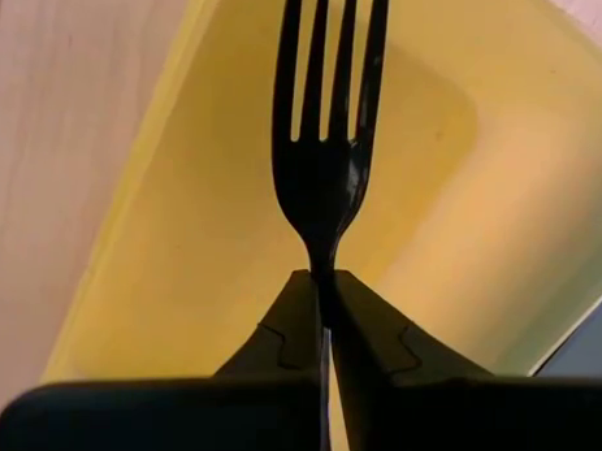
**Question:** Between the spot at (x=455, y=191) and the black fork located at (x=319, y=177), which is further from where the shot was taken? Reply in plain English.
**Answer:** I think the spot at (x=455, y=191).

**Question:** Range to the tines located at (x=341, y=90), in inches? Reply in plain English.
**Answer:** The tines located at (x=341, y=90) sits about 3.6 in away.

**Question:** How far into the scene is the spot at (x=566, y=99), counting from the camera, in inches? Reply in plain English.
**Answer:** The depth is 6.7 in.

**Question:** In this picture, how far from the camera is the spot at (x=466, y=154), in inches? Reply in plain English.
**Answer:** It's 6.6 in away.

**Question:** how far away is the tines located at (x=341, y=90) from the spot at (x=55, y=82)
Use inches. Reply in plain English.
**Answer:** Looks like 3.2 in.

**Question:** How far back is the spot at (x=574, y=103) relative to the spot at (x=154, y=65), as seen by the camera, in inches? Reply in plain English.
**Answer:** Roughly 2.0 in farther from the camera.

